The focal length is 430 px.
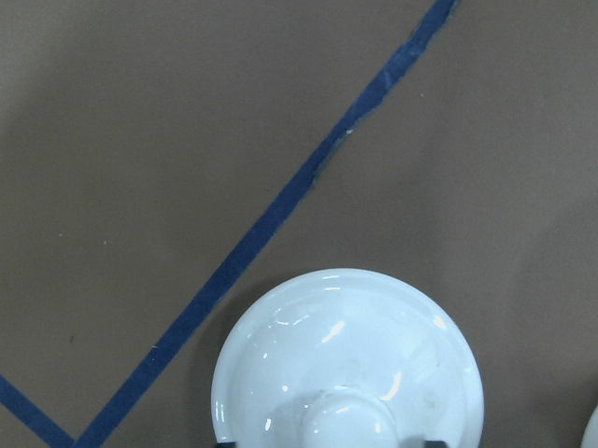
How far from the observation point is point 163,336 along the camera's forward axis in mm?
188

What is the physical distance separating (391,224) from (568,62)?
0.321 ft

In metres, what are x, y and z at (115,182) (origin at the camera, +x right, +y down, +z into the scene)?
(-0.080, -0.019, 0.189)

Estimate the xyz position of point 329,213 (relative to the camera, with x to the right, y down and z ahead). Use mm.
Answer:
(13, -6, 182)

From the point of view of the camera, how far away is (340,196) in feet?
0.60

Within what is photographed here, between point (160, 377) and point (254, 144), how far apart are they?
4.28 inches

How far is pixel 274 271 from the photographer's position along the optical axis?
184 mm

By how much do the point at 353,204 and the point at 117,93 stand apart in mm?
114

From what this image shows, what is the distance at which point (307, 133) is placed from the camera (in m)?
0.18

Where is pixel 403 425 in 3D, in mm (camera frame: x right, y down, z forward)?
(41, 78, 170)

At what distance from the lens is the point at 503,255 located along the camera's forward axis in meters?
0.18

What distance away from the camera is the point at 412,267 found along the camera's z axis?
179mm

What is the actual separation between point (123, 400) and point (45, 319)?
0.05 m

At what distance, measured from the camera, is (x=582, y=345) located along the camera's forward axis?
177mm

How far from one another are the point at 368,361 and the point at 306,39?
0.14 meters

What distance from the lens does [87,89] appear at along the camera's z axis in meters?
0.19

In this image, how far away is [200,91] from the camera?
0.19 metres

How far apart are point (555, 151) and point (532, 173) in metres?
0.01
